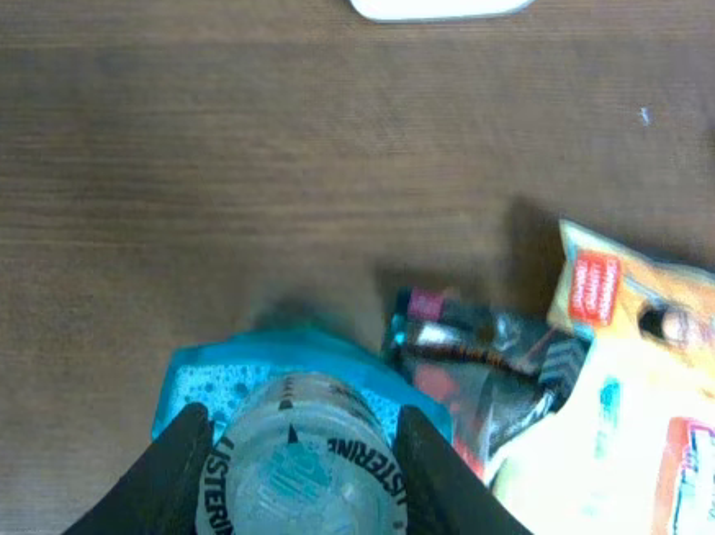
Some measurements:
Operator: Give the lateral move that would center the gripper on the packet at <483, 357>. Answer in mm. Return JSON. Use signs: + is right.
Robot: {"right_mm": 79}
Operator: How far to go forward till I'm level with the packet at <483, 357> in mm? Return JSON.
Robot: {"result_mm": 115}
